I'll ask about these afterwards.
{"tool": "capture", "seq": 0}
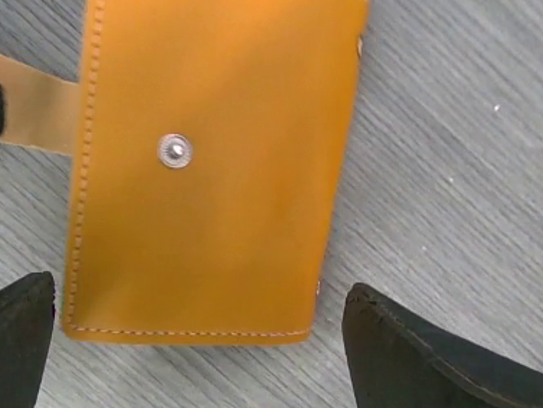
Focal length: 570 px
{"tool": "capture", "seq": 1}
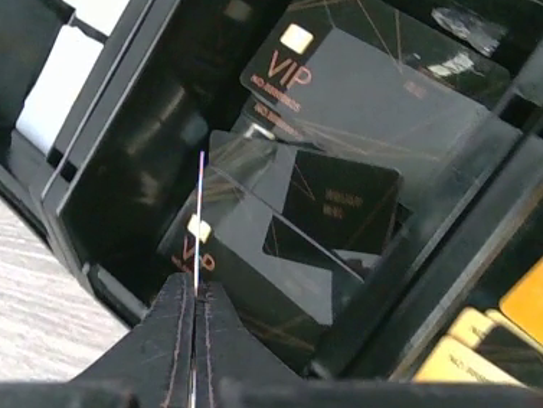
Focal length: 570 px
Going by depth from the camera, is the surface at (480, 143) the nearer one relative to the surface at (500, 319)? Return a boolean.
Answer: True
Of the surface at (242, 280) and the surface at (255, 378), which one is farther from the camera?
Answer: surface at (242, 280)
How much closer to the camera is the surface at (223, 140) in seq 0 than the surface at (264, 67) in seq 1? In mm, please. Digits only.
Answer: 76
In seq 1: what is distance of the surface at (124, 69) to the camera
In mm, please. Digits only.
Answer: 185
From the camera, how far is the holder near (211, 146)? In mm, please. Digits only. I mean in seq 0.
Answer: 148
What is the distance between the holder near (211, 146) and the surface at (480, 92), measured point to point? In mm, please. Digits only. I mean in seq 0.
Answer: 89
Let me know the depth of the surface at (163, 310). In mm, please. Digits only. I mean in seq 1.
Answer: 117
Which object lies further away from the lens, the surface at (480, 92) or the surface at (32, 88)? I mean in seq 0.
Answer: surface at (480, 92)
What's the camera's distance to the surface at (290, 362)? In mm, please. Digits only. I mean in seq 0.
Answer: 188
